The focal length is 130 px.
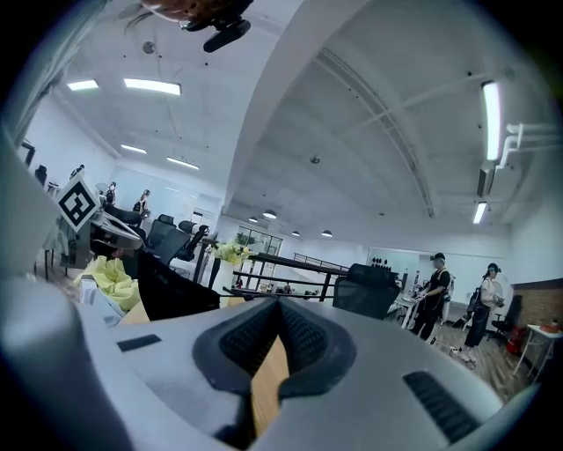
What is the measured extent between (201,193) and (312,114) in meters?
4.651

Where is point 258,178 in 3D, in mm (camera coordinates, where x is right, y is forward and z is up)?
(-903, 4971, 2067)

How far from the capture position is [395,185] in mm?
3005

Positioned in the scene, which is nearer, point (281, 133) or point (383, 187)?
point (281, 133)

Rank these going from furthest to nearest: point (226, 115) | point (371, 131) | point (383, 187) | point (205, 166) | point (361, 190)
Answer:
point (205, 166) > point (361, 190) > point (383, 187) > point (226, 115) > point (371, 131)

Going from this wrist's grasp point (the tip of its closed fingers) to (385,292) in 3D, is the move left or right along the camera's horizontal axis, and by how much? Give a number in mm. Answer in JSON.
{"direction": "right", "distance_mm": 864}

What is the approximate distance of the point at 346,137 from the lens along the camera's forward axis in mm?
2254

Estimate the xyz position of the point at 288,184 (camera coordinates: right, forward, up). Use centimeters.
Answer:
(30.1, 497.1, 179.8)

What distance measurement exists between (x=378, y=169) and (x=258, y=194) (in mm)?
5029

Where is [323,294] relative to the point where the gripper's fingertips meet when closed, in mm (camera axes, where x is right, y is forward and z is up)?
(573, 1539, -802)

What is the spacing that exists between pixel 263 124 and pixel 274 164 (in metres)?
3.086

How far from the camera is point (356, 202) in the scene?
4.771 meters

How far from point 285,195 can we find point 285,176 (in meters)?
1.441

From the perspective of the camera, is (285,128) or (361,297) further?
(285,128)

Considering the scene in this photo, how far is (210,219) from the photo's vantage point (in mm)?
5143

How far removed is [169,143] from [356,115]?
5758mm

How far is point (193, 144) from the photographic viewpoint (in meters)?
3.478

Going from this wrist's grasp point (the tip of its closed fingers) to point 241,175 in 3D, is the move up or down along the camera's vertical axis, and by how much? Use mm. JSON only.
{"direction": "up", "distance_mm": 1055}

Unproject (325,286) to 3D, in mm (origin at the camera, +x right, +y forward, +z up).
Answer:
(602, 1665, -749)

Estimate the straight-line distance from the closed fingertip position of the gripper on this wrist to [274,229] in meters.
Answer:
7.470

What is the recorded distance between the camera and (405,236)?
12.851ft

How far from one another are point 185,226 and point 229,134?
2886mm

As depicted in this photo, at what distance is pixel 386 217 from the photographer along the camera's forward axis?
4754 millimetres

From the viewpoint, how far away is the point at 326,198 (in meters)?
5.262

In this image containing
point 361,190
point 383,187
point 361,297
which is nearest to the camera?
point 361,297

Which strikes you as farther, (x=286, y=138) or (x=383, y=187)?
(x=383, y=187)

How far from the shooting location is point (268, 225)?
7.479m
